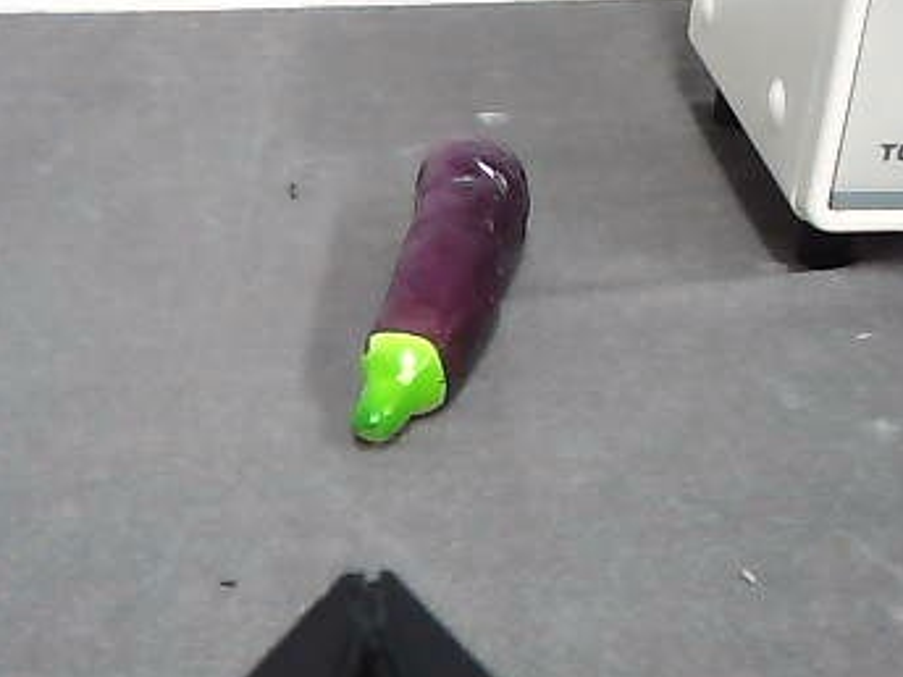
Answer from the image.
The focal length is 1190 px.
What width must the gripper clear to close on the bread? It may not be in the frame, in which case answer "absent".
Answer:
absent
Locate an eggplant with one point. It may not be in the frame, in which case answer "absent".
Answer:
x=450, y=274
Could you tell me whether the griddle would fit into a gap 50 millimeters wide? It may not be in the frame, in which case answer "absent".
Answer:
absent
